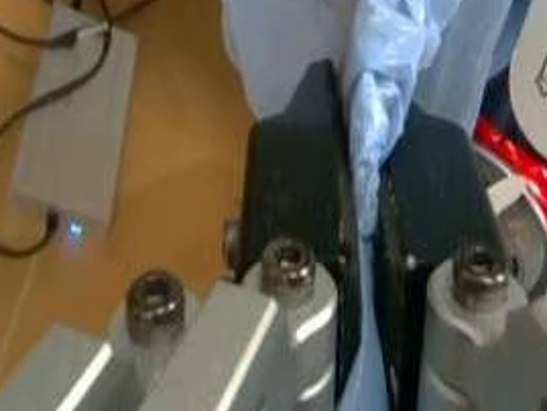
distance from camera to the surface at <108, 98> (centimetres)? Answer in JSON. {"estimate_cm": 100.3}
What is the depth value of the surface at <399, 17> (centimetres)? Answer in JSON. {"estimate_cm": 10.2}
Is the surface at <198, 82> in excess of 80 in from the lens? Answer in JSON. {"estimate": false}
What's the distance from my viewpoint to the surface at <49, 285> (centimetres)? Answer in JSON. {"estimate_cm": 91.7}
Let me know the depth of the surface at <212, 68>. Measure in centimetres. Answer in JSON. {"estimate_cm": 116.2}
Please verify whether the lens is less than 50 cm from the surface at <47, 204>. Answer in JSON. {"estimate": false}
